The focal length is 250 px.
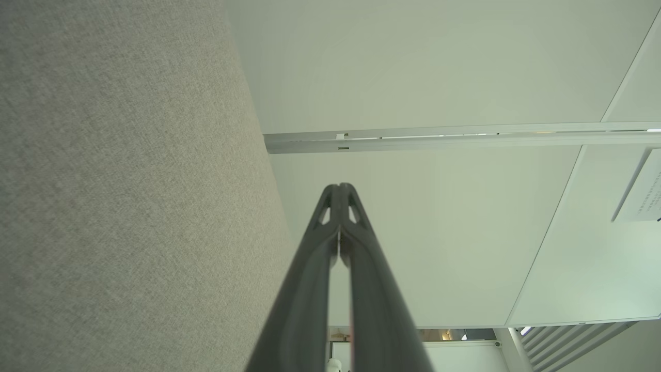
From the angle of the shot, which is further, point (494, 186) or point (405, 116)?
point (494, 186)

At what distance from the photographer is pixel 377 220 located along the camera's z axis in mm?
921

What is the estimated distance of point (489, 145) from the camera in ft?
2.325

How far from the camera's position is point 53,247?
0.114m

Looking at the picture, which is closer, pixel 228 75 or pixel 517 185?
pixel 228 75

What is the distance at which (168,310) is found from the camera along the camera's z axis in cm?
18.4

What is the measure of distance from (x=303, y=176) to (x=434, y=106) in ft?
1.493

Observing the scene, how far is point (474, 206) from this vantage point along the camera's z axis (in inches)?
33.03

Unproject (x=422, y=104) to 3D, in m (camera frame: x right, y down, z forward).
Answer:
(0.248, -0.198, 0.674)

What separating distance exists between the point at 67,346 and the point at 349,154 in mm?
720

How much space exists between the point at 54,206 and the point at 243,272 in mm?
213

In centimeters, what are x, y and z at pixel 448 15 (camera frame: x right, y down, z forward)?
(26.5, -36.5, 55.3)

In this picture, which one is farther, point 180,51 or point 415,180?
point 415,180

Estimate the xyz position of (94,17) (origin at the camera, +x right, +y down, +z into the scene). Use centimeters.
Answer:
(-13.1, -8.9, 13.2)

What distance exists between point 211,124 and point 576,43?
0.791 m

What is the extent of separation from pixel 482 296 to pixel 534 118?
2.657 feet

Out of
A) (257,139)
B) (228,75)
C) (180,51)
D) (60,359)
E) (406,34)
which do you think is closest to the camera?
(60,359)

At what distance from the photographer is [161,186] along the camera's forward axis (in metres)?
0.180

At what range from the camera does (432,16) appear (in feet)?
1.829

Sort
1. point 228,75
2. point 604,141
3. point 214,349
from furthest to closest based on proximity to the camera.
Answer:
point 604,141
point 228,75
point 214,349

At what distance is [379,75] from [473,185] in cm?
46.4

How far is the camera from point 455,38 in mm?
577

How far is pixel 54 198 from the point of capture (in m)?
0.114
